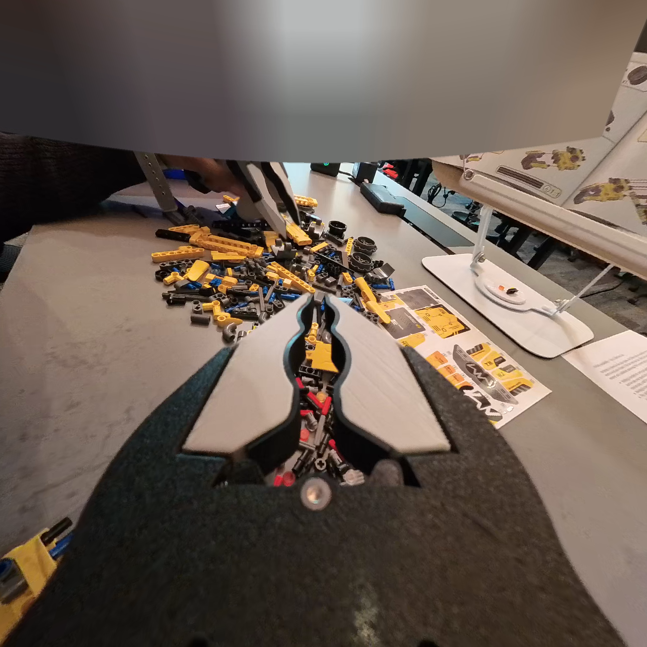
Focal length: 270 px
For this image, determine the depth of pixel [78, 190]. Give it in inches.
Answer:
12.3
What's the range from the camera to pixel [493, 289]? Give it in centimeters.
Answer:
40.6
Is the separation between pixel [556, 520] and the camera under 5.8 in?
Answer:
no
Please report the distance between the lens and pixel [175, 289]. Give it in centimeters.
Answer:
27.7
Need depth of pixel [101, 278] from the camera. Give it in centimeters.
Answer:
26.4
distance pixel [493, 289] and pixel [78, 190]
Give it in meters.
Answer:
0.554
